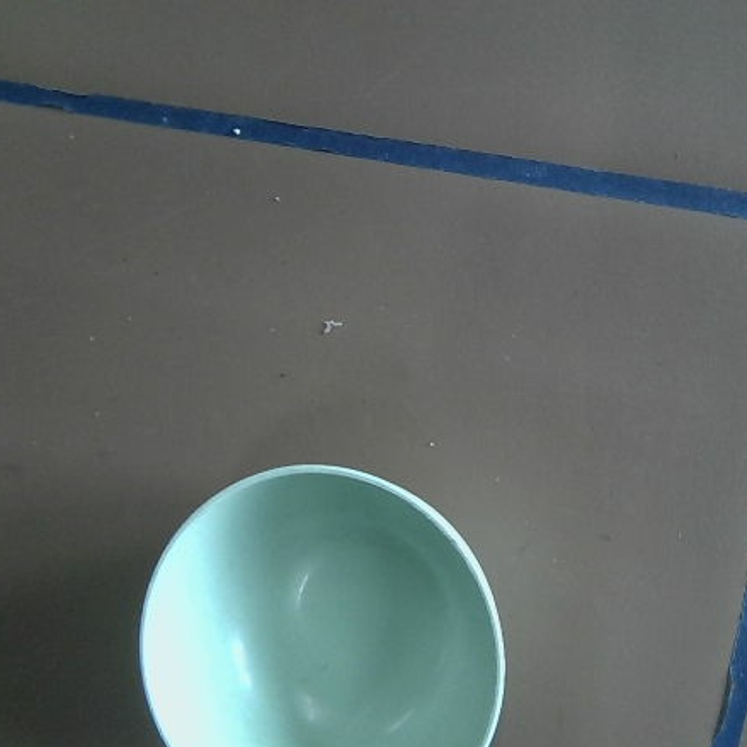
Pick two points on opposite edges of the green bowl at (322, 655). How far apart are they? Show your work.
Physical span ≈ 13.2 cm
Opposite edges: (142, 641), (501, 641)
Apparent span = 501 - 142 = 359 px
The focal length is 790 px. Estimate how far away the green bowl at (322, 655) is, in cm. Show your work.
Distance from the camera = focal length * physical span / apparent span = 790 * 13.2 / 359 = 29.0 cm
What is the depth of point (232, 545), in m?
0.297
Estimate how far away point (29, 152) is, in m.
0.355
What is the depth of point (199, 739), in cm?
29.1
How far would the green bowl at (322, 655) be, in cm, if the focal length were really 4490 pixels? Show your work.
Distance from the camera = focal length * physical span / apparent span = 4490 * 13.2 / 359 = 165.1 cm
